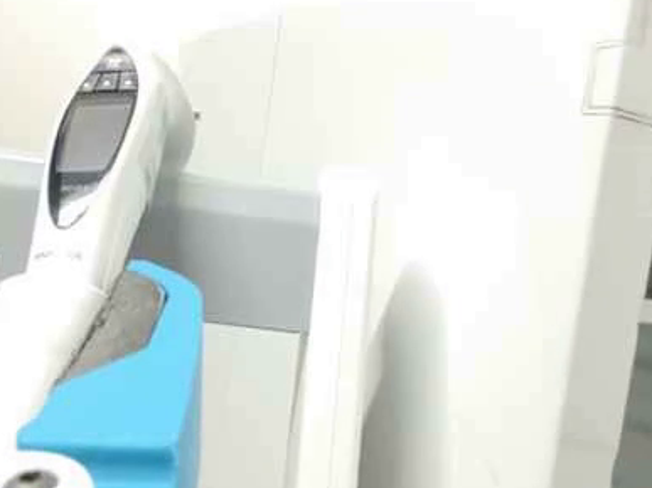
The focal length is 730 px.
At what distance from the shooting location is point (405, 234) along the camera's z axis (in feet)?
0.97

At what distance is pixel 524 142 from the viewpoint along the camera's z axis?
250mm

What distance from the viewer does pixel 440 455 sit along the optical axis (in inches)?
10.70

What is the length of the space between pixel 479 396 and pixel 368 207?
0.07 m

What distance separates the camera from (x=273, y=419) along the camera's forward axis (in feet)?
1.17

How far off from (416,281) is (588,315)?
0.07m

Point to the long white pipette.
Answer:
(95,177)

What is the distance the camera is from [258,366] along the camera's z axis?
37.4 centimetres

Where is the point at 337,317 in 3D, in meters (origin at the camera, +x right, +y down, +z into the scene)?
(0.004, 0.025, 0.249)

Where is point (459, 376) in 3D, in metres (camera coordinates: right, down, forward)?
(0.047, 0.047, 0.267)

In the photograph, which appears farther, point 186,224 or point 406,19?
point 406,19

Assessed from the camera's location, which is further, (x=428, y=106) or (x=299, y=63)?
(x=299, y=63)

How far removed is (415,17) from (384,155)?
57 millimetres

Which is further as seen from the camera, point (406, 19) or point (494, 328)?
point (406, 19)

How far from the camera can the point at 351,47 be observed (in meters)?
0.33

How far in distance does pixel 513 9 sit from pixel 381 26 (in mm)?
73

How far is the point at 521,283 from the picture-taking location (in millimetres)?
248

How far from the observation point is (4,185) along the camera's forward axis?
0.24 meters
